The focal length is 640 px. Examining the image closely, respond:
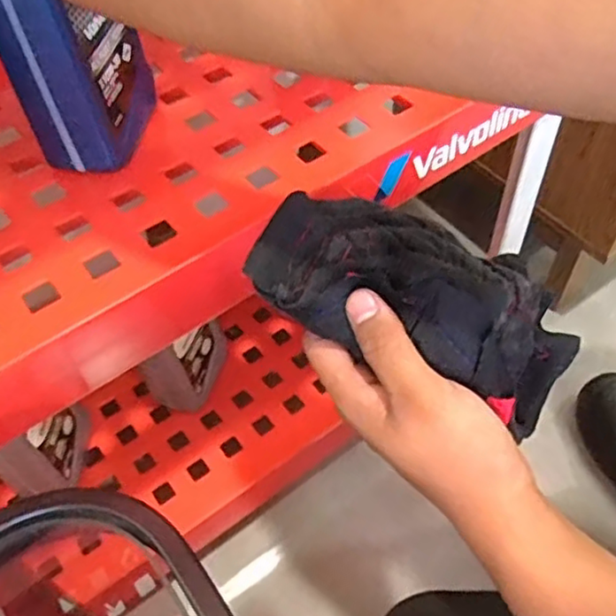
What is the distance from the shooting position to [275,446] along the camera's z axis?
0.727 m

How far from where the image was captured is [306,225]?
358 millimetres

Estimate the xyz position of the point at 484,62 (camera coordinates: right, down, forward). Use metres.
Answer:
(0.052, -0.073, 0.190)

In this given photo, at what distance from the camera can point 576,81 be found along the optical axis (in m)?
0.182

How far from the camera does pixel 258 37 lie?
23.6 centimetres

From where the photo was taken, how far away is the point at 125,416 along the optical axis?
756 millimetres

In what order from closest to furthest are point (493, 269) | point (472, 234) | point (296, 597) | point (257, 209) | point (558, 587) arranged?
point (558, 587) → point (493, 269) → point (257, 209) → point (296, 597) → point (472, 234)

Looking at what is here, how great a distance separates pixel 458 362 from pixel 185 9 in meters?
0.193

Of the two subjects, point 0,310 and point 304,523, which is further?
point 304,523

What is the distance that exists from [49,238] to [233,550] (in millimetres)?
474

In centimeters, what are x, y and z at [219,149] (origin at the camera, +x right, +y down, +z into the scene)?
(-6.8, -12.3, 49.7)

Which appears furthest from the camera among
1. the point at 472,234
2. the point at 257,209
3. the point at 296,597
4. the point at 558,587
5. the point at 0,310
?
the point at 472,234

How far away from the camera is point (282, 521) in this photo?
2.581 ft

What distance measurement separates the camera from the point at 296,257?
13.74 inches

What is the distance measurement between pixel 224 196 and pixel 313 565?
0.486 m

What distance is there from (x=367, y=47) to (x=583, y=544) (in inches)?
9.56

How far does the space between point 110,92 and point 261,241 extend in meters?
0.190

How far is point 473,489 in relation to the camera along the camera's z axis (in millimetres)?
296

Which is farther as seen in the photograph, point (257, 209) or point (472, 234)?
point (472, 234)

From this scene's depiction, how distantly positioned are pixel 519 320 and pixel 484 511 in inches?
4.15

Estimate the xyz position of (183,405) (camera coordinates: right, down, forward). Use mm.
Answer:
(-146, 114, 751)

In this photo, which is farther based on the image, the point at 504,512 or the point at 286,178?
the point at 286,178

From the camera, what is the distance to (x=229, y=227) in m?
0.451
